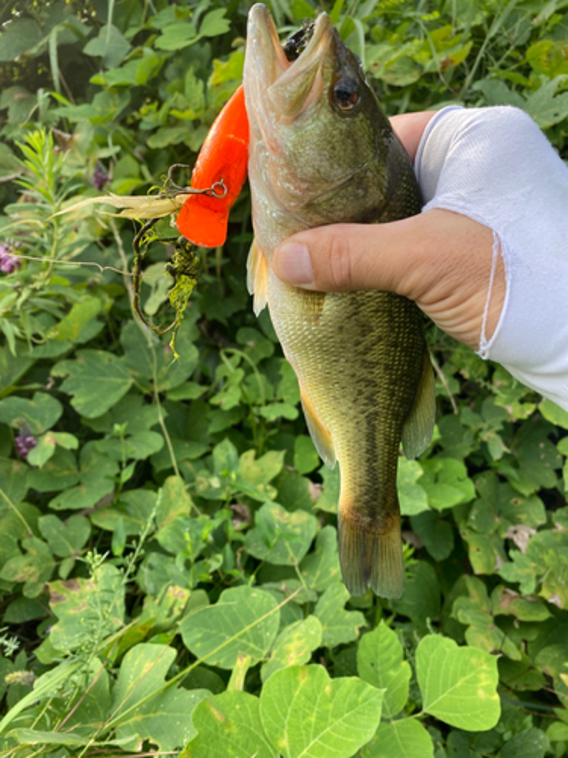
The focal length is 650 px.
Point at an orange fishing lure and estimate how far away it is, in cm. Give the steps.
Position in the image: (215, 169)
Edge pixels: (197, 244), (243, 88)
Size in the image = sqrt((243 - 197)^2 + (244 - 88)^2) = 163 px
Actual size ≈ 6.3 cm
Distance from the camera = focal length * actual size / size in the image = 650 * 6.3 / 163 = 25.1 cm
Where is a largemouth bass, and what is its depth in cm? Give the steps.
Position in the image: (340, 332)
Edge pixels: (262, 5), (390, 596)
Size in the image = sqrt((390 - 262)^2 + (596 - 5)^2) = 605 px
Actual size ≈ 23.6 cm
Distance from the camera = focal length * actual size / size in the image = 650 * 23.6 / 605 = 25.4 cm
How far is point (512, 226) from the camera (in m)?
0.247
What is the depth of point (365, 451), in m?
0.277
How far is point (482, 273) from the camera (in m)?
0.248
